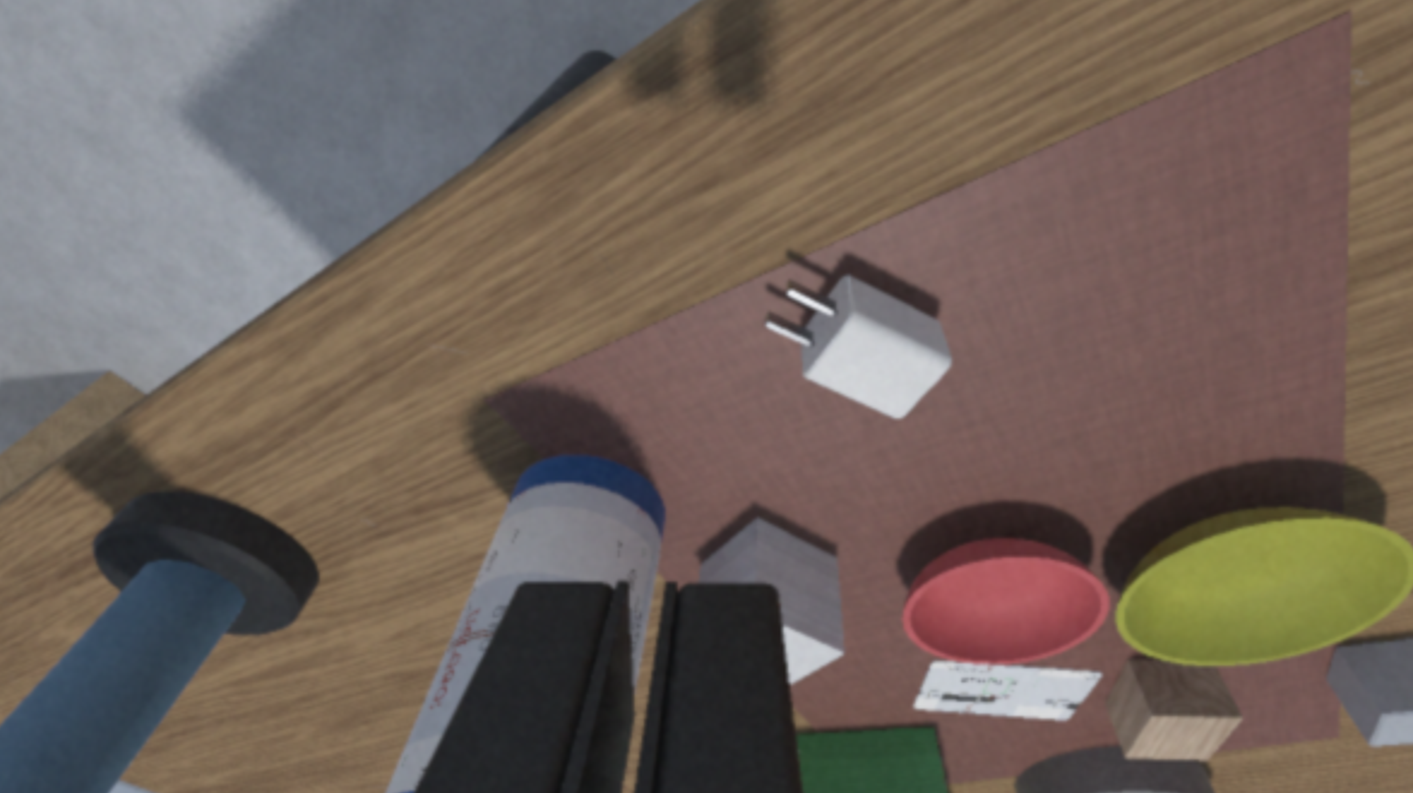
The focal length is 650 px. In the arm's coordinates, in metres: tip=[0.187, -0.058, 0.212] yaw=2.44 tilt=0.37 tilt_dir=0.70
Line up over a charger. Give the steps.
Charger: at (868, 344)
Spot straight below the gripper: (722, 220)
Error right in the picture ~ 0.043 m
Error up in the picture ~ -0.024 m
Picture right, in the arm's axes = (cos(yaw), sin(yaw)) = (cos(2.44), sin(2.44)) = (-0.764, 0.645)
Picture up, in the arm's axes = (-sin(yaw), cos(yaw)) = (-0.645, -0.764)
Move = error right * picture right + error up * picture up = 0.043 * (-0.764, 0.645) + (-0.024) * (-0.645, -0.764) = (-0.017, 0.046) m
New position = tip + move = (0.187, -0.058) + (-0.017, 0.046) = (0.170, -0.012) m
Distance to move = sqrt((-0.017)**2 + 0.046**2) = 0.049 m
Lined up already (within 0.02 m)? 0.049 >= 0.02, so no
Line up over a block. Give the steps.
Block: at (799, 589)
Spot straight below the gripper: (722, 220)
Error right in the picture ~ 0.034 m
Error up in the picture ~ -0.145 m
Picture right, in the arm's axes = (cos(yaw), sin(yaw)) = (cos(2.44), sin(2.44)) = (-0.764, 0.645)
Picture up, in the arm's axes = (-sin(yaw), cos(yaw)) = (-0.645, -0.764)
Move = error right * picture right + error up * picture up = 0.034 * (-0.764, 0.645) + (-0.145) * (-0.645, -0.764) = (0.068, 0.133) m
New position = tip + move = (0.187, -0.058) + (0.068, 0.133) = (0.255, 0.075) m
Distance to move = sqrt(0.068**2 + 0.133**2) = 0.149 m
Lined up already (within 0.02 m)? 0.149 >= 0.02, so no
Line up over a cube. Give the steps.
Cube: at (1399, 693)
Spot straight below the gripper: (722, 220)
Error right in the picture ~ 0.299 m
Error up in the picture ~ -0.197 m
Picture right, in the arm's axes = (cos(yaw), sin(yaw)) = (cos(2.44), sin(2.44)) = (-0.764, 0.645)
Picture up, in the arm's axes = (-sin(yaw), cos(yaw)) = (-0.645, -0.764)
Move = error right * picture right + error up * picture up = 0.299 * (-0.764, 0.645) + (-0.197) * (-0.645, -0.764) = (-0.101, 0.343) m
New position = tip + move = (0.187, -0.058) + (-0.101, 0.343) = (0.086, 0.285) m
Distance to move = sqrt((-0.101)**2 + 0.343**2) = 0.358 m
Lined up already (within 0.02 m)? 0.358 >= 0.02, so no
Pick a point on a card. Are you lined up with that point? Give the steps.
Card: at (1005, 690)
Spot straight below the gripper: (722, 220)
Error right in the picture ~ 0.155 m
Error up in the picture ~ -0.266 m
Picture right, in the arm's axes = (cos(yaw), sin(yaw)) = (cos(2.44), sin(2.44)) = (-0.764, 0.645)
Picture up, in the arm's axes = (-sin(yaw), cos(yaw)) = (-0.645, -0.764)
Move = error right * picture right + error up * picture up = 0.155 * (-0.764, 0.645) + (-0.266) * (-0.645, -0.764) = (0.053, 0.303) m
New position = tip + move = (0.187, -0.058) + (0.053, 0.303) = (0.240, 0.245) m
Distance to move = sqrt(0.053**2 + 0.303**2) = 0.308 m
Lined up (within 0.02 m)? 0.308 >= 0.02, so no
